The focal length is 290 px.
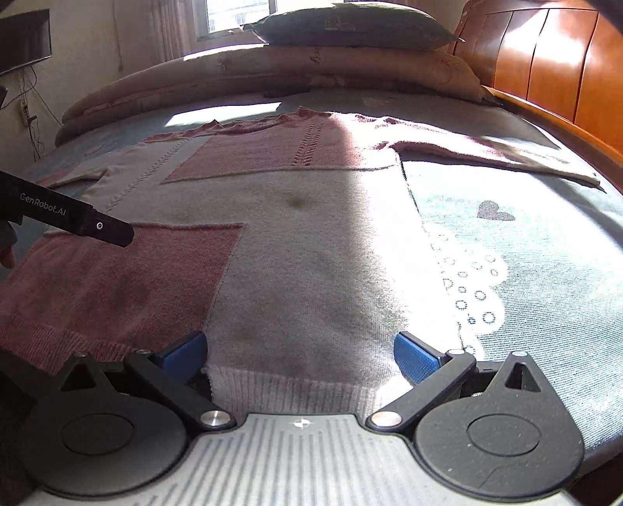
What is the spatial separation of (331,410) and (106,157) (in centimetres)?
61.6

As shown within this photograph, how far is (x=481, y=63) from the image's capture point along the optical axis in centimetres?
84.2

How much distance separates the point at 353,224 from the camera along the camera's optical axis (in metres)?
0.226

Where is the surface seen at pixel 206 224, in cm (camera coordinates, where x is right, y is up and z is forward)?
(-8.2, 3.7, 24.1)

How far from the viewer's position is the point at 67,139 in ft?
3.429

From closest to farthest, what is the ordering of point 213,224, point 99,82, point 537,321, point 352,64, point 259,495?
point 259,495, point 537,321, point 213,224, point 352,64, point 99,82

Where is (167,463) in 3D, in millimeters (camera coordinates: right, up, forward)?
(-25, -37, 42)

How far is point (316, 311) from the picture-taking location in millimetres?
166

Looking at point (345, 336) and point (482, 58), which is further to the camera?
point (482, 58)

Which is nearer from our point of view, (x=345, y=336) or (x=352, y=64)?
(x=345, y=336)

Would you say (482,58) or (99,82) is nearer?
(482,58)

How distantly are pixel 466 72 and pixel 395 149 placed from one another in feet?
2.681

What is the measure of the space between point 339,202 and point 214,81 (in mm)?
983

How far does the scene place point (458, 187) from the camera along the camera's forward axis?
272mm

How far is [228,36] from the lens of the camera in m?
1.939

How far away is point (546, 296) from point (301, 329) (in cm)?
18.0

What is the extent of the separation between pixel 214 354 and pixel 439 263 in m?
0.163

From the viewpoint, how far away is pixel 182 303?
17.6cm

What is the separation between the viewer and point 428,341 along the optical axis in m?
0.144

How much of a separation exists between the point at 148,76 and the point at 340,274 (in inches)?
49.91

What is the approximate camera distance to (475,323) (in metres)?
0.156

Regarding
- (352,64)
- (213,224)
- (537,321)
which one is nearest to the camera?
(537,321)

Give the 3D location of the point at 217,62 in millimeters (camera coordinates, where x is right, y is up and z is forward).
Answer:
(-309, 752, 839)
